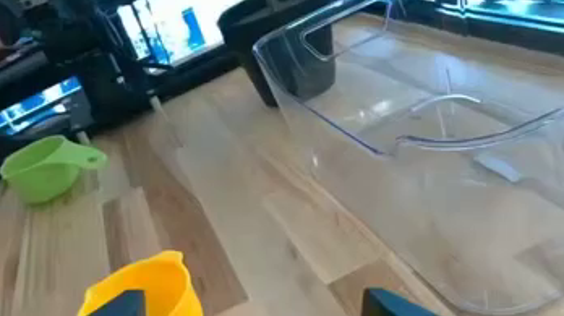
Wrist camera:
Taking x to grow rightward, would the offset dx = x_centre - x_object for the basket near (519, 161) be negative or positive? Answer: negative
Starting at the middle of the photo, does the path to the basket near (519, 161) head away from or towards the left border? Answer: away from
